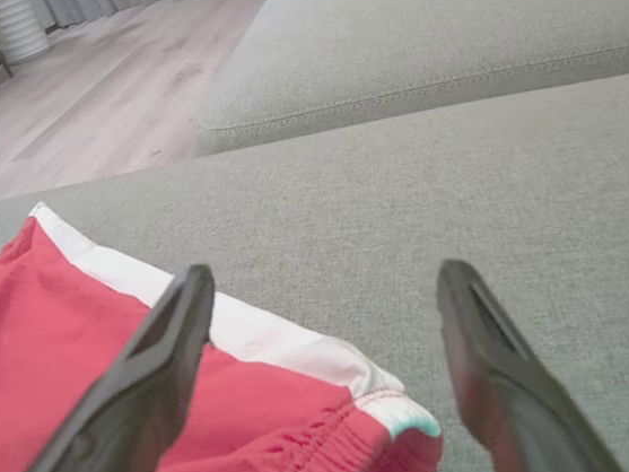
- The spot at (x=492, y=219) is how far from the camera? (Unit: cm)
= 26.2
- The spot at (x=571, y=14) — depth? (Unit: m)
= 0.550
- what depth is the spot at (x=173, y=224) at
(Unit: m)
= 0.340
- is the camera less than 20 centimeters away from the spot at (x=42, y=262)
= No.
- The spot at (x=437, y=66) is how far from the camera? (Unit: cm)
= 55.1
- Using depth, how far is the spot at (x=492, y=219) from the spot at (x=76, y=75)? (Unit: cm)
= 266.1
